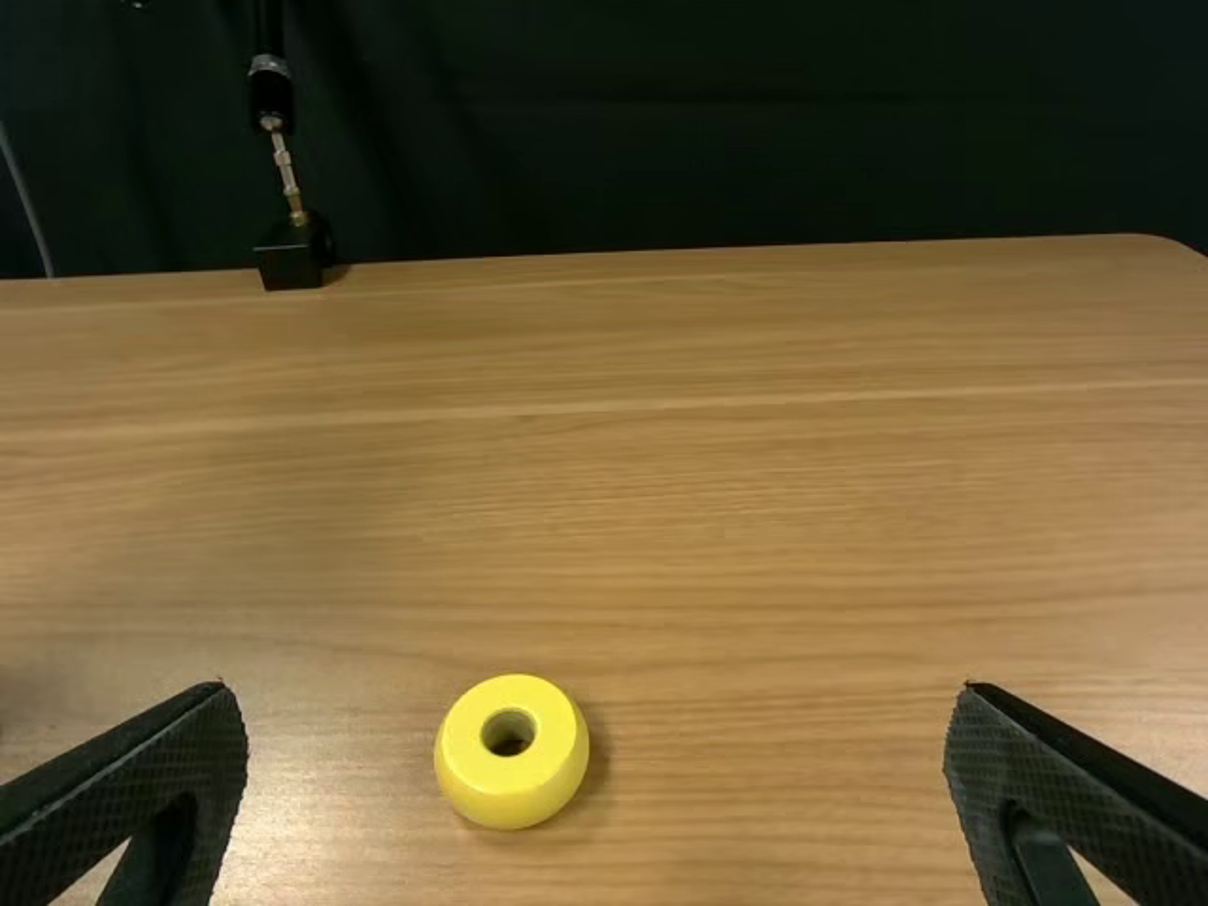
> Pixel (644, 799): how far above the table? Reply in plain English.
Its height is 0 millimeters.
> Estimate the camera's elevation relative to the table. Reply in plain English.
It's 228 millimeters up.
